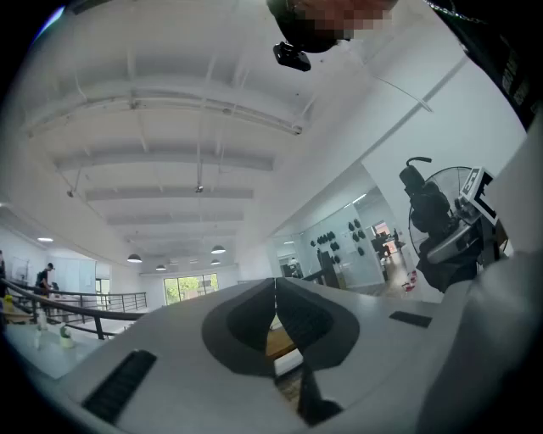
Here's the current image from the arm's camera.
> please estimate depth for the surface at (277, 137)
roughly 236 cm
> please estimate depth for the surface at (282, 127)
roughly 194 cm
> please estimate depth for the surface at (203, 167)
roughly 259 cm
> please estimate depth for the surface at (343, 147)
roughly 145 cm
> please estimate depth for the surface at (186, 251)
roughly 583 cm
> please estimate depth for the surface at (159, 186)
roughly 259 cm
